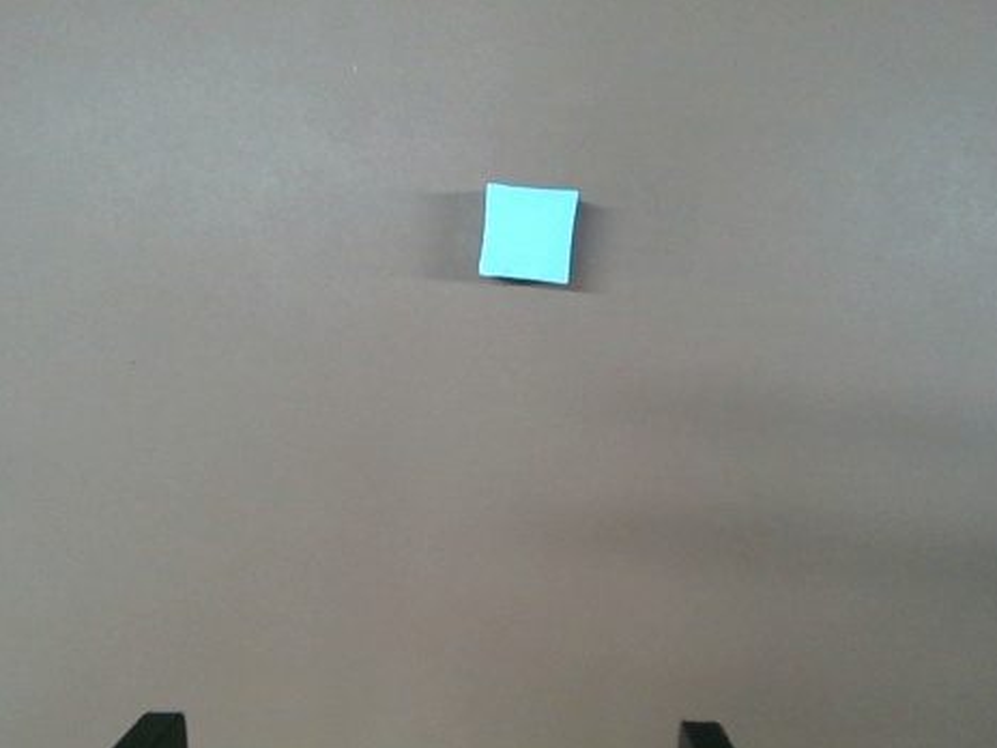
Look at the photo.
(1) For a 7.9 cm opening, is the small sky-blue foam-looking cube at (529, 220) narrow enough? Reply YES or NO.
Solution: YES
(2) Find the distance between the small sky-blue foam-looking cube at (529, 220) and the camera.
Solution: 21.5 in
